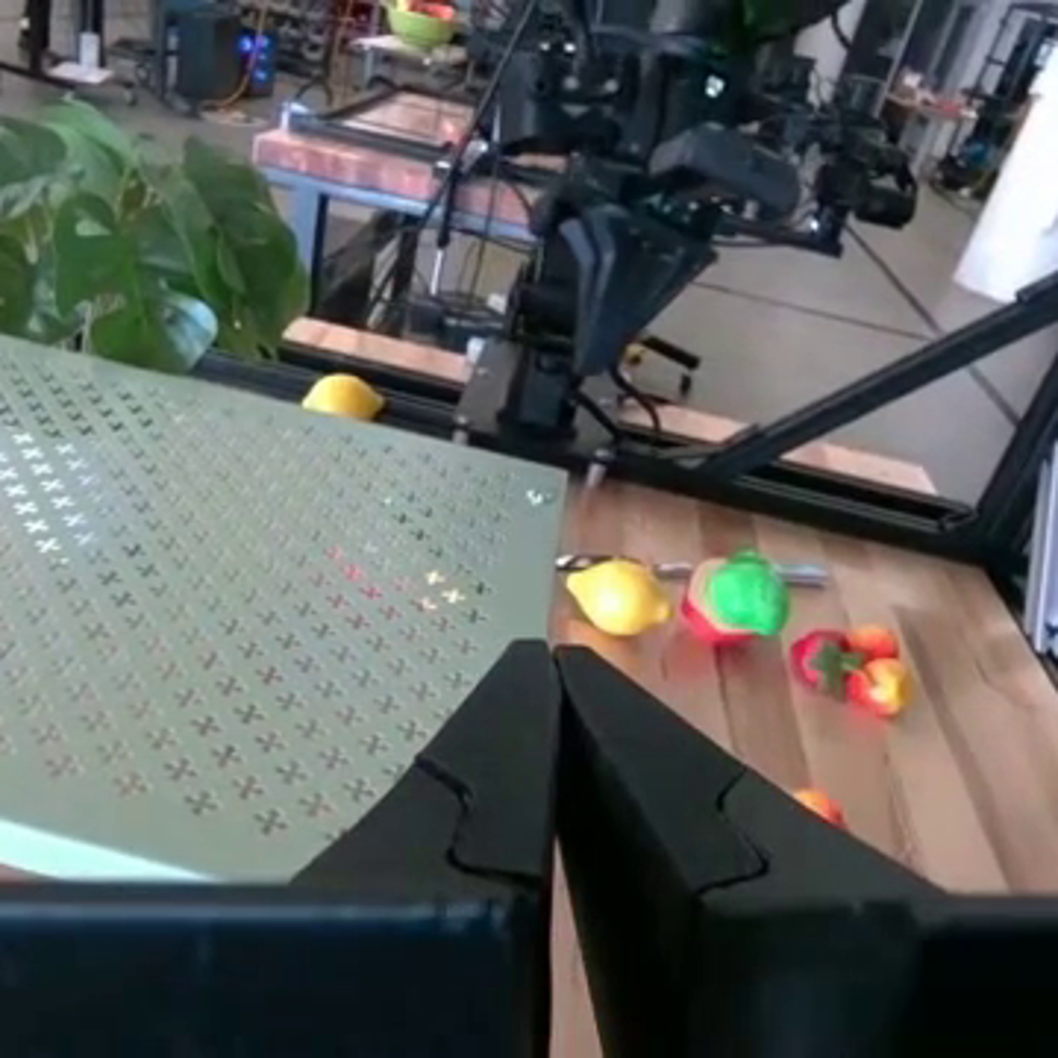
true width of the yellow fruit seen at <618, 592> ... 5 centimetres
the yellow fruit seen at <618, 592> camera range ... 55 centimetres
